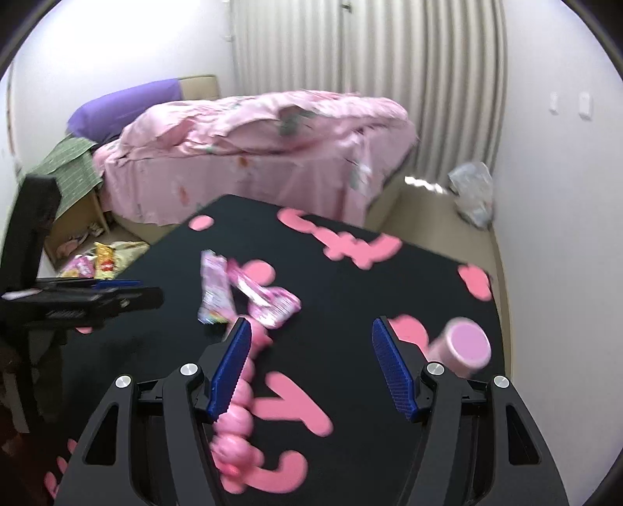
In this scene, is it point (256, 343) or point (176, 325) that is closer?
point (256, 343)

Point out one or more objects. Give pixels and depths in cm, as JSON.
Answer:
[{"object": "wrapper", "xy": [213, 290], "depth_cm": 25.3}, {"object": "pink beaded toy", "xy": [238, 413], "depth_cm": 15.1}, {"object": "pink bed", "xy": [253, 156], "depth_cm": 47.7}, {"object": "packet", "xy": [269, 302], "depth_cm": 25.1}, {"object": "crumpled plastic bag", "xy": [471, 191], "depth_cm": 131.4}, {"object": "pink cylinder cup", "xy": [465, 346], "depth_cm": 16.6}]

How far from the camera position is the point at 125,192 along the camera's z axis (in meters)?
0.963

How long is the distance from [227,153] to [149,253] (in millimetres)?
310

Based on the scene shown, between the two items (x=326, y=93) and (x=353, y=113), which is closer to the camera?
(x=353, y=113)

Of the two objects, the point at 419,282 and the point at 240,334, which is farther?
the point at 419,282

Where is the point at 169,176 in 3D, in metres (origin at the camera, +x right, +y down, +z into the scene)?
(-0.475, -0.287, 0.666)

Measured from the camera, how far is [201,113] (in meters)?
0.622

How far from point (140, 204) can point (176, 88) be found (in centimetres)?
155.5

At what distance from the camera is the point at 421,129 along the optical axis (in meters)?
1.672

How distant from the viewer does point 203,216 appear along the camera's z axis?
0.401 m

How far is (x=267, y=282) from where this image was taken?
295mm

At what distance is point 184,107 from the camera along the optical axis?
1.961 feet

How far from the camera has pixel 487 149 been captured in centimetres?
145.7

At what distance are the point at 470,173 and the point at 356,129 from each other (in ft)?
4.194

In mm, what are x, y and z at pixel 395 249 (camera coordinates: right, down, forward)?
(134, -20, 368)

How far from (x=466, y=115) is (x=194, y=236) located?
2135 mm

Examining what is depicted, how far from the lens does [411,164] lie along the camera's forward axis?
1.914 m
